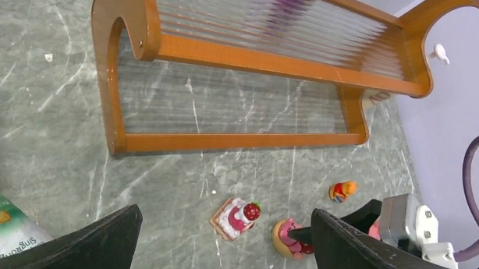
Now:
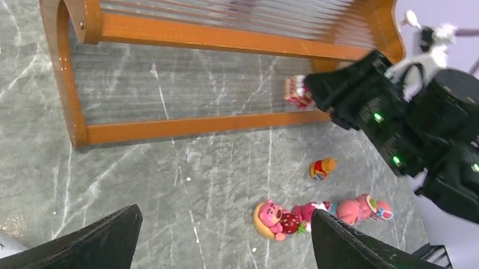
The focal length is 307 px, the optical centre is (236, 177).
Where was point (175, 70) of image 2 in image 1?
[209, 86]
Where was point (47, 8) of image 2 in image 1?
[99, 22]
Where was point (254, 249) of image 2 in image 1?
[271, 266]
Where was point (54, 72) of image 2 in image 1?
[98, 81]
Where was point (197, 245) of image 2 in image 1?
[218, 257]
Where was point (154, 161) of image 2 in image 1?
[182, 172]
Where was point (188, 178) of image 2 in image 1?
[213, 191]
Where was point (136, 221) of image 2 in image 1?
on the gripper
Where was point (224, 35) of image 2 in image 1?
[267, 59]
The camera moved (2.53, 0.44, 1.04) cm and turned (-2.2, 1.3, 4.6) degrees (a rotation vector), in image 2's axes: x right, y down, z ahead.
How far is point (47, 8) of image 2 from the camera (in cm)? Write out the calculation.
In image 1: (99, 22)
Lens distortion: small
Without the rotation = (99, 22) rotated by (2.2, -1.3, -4.6) degrees = (75, 17)
Shift in x = 75 - 47 = 28 px
Pixels from centre = 75 - 236 = -161 px
Depth = (focal length * move right - pixels from centre * move ahead) / shift = (307 * 2.53 - (-161) * 1.04) / 28 = (776.71 - (-167.44)) / 28 = 944.15 / 28 = 33.7 cm
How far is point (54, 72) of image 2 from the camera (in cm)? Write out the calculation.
In image 1: (98, 81)
Lens distortion: small
Without the rotation = (98, 81) rotated by (2.2, -1.3, -4.6) degrees = (80, 79)
Shift in x = 80 - 54 = 26 px
Pixels from centre = 80 - 236 = -156 px
Depth = (focal length * move right - pixels from centre * move ahead) / shift = (307 * 2.53 - (-156) * 1.04) / 26 = (776.71 - (-162.24)) / 26 = 938.95 / 26 = 36.1 cm
